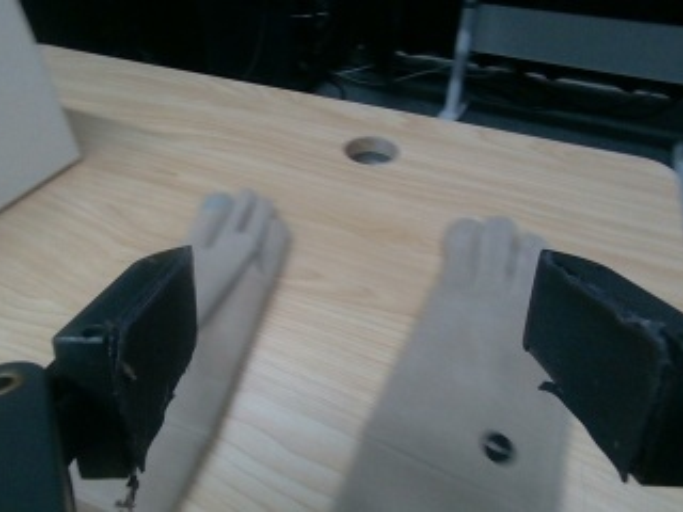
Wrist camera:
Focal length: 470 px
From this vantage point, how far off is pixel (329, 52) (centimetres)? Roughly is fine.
Approximately 193 centimetres.
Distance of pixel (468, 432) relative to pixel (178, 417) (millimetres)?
The distance is about 145 millimetres.
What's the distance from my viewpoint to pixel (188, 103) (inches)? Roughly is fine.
19 inches, roughly.
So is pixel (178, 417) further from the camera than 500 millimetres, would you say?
no
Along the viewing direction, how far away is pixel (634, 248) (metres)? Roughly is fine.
About 0.34 metres from the camera.
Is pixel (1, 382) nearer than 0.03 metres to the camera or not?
no
